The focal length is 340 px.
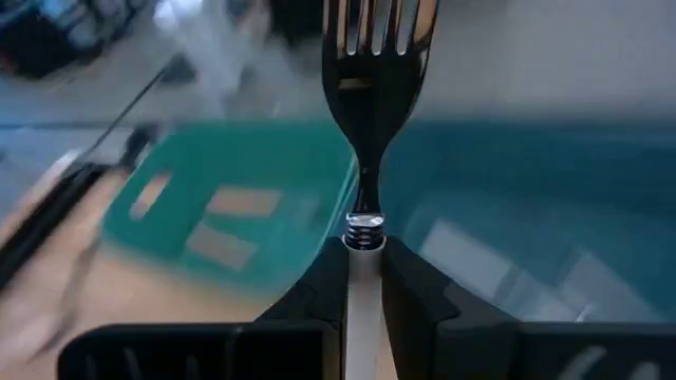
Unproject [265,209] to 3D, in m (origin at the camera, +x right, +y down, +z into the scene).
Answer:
(-0.094, 0.024, 0.465)

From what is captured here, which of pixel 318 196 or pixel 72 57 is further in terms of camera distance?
pixel 72 57

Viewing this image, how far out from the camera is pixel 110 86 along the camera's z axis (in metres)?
3.06

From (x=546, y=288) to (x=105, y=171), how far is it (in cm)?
73.8

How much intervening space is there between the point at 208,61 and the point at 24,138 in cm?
189.2

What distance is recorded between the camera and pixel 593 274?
29.7 cm

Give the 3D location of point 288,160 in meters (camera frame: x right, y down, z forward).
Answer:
(-0.058, -0.039, 0.432)

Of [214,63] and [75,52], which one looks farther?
[75,52]

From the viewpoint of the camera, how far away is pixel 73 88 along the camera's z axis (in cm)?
328.6

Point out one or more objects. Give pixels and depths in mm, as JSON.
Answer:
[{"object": "fork", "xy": [369, 63], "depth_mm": 88}]

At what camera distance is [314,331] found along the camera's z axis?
1.39 inches

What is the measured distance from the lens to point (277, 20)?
2.27 metres

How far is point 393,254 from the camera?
0.09m

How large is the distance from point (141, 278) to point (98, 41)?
4307 mm

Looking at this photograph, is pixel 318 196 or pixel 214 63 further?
pixel 214 63

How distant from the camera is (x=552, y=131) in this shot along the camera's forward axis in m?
0.28

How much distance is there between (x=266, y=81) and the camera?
7.669 feet
